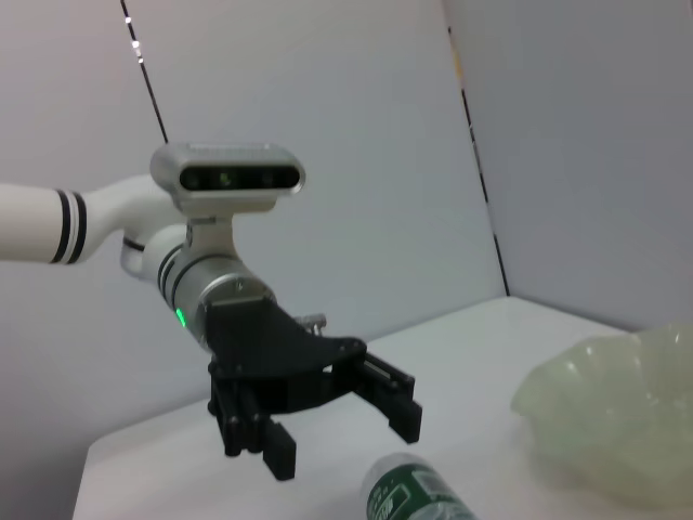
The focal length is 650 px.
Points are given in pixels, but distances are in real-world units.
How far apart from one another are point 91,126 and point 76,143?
27 millimetres

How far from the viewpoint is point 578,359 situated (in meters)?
0.557

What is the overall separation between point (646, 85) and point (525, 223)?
286 mm

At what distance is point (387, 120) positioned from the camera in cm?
87.1

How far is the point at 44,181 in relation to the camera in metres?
0.766

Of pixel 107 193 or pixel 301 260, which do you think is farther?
pixel 301 260

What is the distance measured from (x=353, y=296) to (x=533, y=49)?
0.385 meters

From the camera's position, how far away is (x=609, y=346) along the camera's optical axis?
0.559 meters

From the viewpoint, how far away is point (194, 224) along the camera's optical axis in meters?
0.434

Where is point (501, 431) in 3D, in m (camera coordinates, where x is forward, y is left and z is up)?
(0.580, -0.130, -0.150)

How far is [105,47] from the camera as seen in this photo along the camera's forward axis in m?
0.761

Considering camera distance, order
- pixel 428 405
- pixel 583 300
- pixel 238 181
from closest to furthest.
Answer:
pixel 238 181 < pixel 428 405 < pixel 583 300

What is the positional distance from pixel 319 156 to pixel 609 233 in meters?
0.366

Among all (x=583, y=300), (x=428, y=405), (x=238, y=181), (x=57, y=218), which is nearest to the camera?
(x=238, y=181)

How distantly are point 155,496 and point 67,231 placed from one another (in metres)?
0.287

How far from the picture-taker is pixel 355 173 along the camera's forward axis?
871mm

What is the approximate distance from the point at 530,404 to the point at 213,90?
21.04 inches

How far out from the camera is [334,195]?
2.850 ft

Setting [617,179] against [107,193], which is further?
[617,179]

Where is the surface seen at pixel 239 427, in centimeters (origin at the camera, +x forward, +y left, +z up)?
(28.9, 5.0, -7.3)

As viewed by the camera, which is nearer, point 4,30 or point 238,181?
point 238,181

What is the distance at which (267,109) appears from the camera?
0.825 metres

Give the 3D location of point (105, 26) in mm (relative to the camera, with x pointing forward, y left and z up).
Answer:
(757, 284, 269)
